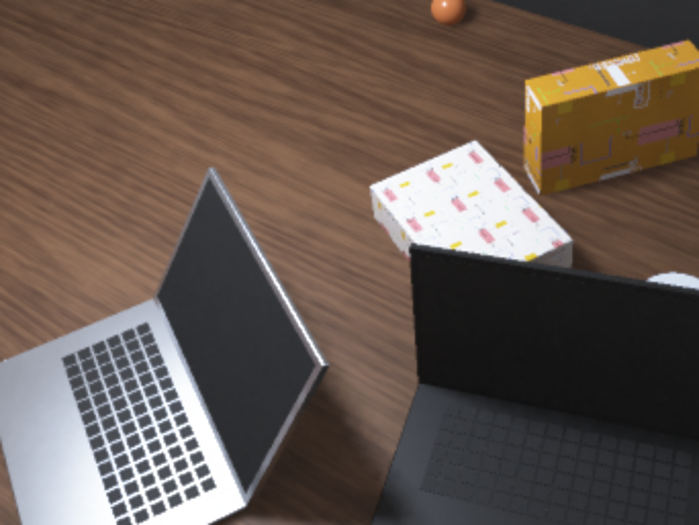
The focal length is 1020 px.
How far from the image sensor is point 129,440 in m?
1.167

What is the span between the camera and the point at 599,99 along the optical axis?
49.99 inches

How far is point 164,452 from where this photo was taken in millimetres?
1151

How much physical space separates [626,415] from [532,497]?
13.6cm

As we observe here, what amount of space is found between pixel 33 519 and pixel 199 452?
187 millimetres

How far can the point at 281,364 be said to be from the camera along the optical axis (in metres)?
1.054

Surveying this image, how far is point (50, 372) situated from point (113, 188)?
0.335 metres

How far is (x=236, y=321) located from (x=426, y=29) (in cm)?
73.5

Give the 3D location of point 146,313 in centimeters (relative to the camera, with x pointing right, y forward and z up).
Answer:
(-25.6, 129.5, -6.4)

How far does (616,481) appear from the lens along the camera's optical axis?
1.062 meters

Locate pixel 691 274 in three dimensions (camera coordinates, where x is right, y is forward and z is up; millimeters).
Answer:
(418, 1249, -15)

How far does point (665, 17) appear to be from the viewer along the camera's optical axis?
5.469 ft

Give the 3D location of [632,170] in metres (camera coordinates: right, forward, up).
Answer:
(0.384, 1.377, 0.125)

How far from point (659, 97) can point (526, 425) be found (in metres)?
0.471

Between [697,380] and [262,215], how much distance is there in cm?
63.1

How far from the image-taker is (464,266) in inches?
40.42

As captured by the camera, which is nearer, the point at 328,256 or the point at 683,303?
the point at 683,303

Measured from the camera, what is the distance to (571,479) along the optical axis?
3.510 feet

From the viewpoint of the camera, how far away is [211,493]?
3.642ft
